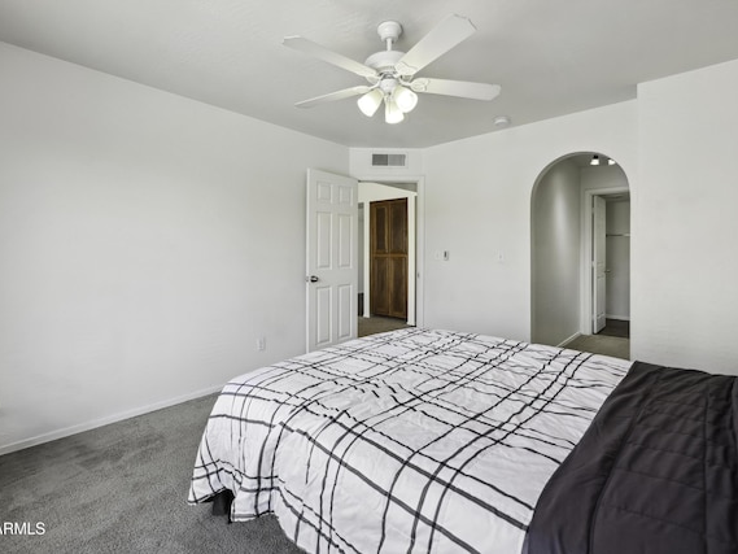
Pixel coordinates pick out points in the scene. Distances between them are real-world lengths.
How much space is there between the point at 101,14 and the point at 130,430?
2.49 meters

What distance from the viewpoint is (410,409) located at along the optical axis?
1.39 m

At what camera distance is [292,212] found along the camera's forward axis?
3.79 m

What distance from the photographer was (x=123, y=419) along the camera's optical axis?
8.85ft

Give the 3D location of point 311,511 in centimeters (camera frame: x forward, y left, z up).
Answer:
(121, 18, -76)

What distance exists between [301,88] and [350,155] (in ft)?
5.26

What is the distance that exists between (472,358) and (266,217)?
7.89 ft

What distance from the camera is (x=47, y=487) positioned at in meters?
1.93

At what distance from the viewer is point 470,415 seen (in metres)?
1.34

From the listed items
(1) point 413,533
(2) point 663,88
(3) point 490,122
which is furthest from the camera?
(3) point 490,122

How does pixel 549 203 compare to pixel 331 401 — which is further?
pixel 549 203

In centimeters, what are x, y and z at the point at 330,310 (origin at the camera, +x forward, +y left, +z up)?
(407, 42, -37)

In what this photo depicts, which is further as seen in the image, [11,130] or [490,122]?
[490,122]

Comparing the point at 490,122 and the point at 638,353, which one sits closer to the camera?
the point at 638,353

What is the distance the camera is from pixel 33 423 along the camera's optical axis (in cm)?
236

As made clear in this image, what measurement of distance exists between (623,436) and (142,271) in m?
3.00

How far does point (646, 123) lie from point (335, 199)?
2.72 meters

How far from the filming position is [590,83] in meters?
2.76

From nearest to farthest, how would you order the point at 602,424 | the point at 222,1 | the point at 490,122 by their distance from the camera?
the point at 602,424 < the point at 222,1 < the point at 490,122

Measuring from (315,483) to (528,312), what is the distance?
304 cm

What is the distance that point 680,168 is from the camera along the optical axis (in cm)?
261

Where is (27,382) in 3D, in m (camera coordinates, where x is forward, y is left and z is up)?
(2.33, 2.12, -0.65)

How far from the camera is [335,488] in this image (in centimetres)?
115
